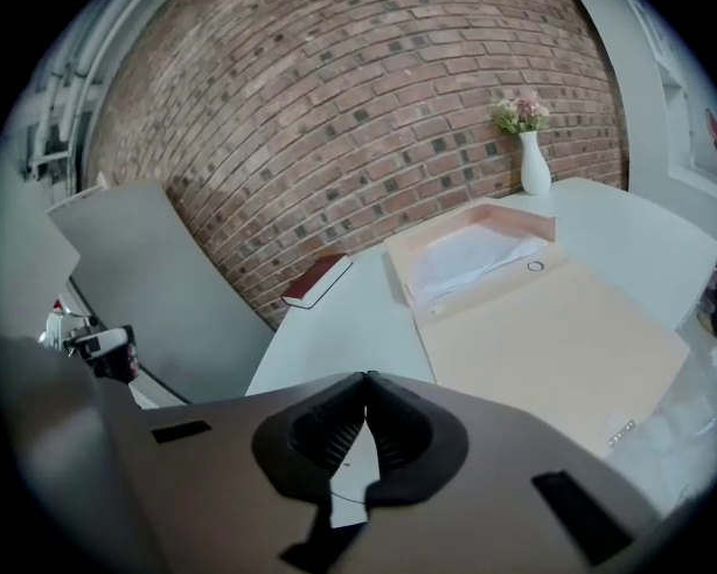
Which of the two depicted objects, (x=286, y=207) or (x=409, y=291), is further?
(x=286, y=207)

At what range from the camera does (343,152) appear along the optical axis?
1.626ft

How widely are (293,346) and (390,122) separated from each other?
0.71 m

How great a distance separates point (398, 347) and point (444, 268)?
8.07 inches

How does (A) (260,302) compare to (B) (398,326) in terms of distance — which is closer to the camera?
(B) (398,326)

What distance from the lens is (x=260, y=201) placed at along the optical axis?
1.969 ft

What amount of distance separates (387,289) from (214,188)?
799 millimetres

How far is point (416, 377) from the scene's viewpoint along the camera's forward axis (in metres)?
0.22

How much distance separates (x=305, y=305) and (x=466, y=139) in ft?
2.48

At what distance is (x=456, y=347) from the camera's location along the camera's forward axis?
0.22m

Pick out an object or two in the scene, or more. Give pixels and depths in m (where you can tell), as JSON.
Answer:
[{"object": "paper", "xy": [466, 262], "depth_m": 0.340}, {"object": "box", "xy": [399, 260], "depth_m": 0.371}, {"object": "lid", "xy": [549, 334]}]

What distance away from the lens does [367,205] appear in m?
0.59

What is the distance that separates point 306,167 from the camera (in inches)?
20.79

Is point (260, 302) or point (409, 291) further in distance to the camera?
point (260, 302)

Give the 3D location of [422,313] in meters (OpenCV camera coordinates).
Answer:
(0.111, 0.047, 0.297)

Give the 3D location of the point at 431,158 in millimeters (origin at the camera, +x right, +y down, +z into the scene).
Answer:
(239, -428, 483)

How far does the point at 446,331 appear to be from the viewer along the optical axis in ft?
0.81

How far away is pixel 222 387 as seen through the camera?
1.779 ft
